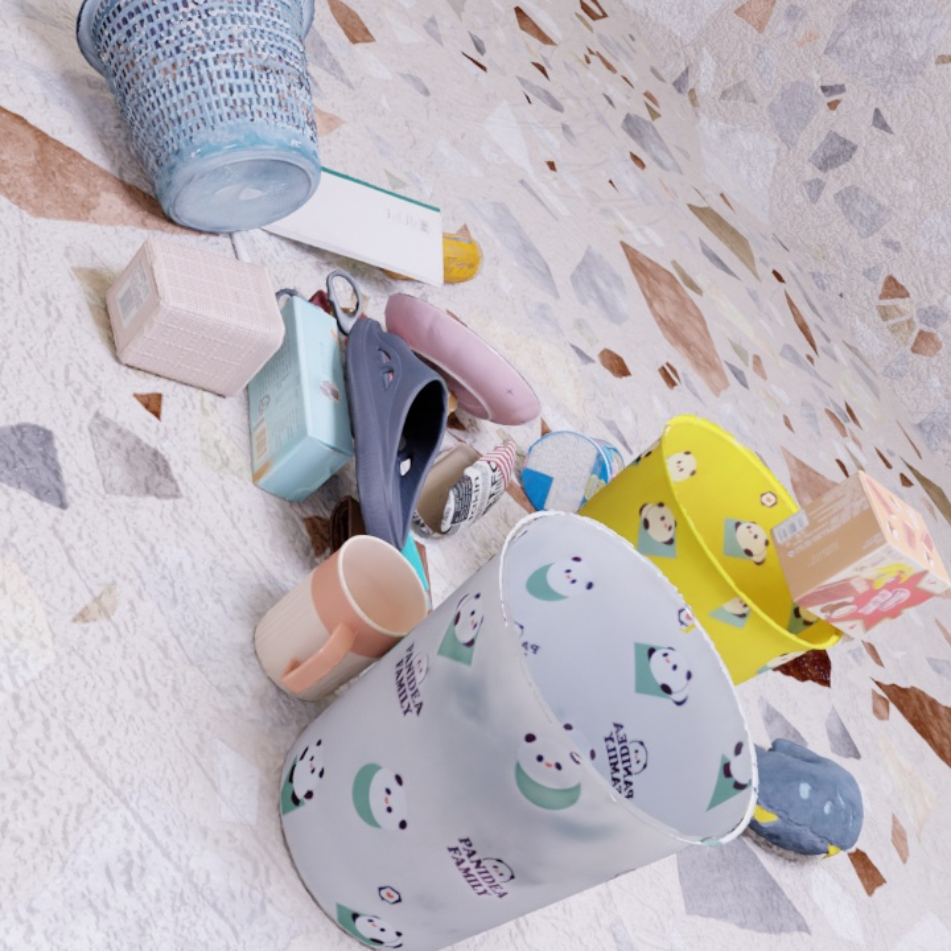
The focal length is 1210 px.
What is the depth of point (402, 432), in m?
0.98
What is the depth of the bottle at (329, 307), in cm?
118.5
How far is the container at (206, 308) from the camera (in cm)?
99.4
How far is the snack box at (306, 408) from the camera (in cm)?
104.2
